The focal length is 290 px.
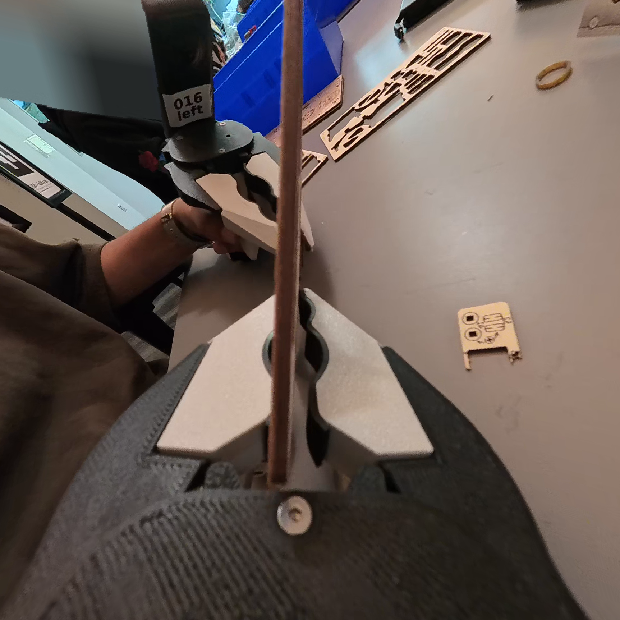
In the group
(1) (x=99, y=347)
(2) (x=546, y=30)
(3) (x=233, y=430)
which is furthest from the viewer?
(1) (x=99, y=347)

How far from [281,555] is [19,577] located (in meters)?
0.282

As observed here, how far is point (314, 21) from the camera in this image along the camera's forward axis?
0.390m

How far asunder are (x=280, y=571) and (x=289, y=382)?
0.034 meters

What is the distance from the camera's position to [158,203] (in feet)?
13.686

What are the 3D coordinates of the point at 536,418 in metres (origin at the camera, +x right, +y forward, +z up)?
(0.089, 0.117, -0.043)

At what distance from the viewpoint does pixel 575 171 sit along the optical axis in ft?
0.532

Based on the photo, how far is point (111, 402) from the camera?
289 mm

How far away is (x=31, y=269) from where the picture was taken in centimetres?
32.1

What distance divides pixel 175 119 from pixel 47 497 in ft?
1.048

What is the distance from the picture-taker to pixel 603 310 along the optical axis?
124mm

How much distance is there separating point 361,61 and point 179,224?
36.4 centimetres

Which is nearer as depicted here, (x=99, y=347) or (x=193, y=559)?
(x=193, y=559)

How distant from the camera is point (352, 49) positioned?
0.493 meters

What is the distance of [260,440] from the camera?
69 millimetres

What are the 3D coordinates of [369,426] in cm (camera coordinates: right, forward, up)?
(1.4, 6.9, -2.8)

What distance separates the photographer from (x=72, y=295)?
0.354 meters

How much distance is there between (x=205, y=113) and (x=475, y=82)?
0.229 meters

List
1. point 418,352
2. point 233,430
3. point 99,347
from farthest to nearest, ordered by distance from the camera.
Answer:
point 99,347
point 418,352
point 233,430

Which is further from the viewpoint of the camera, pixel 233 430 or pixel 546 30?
pixel 546 30

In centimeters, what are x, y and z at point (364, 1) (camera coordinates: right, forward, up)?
(10.8, 60.1, 61.8)

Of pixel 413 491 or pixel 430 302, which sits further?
pixel 430 302
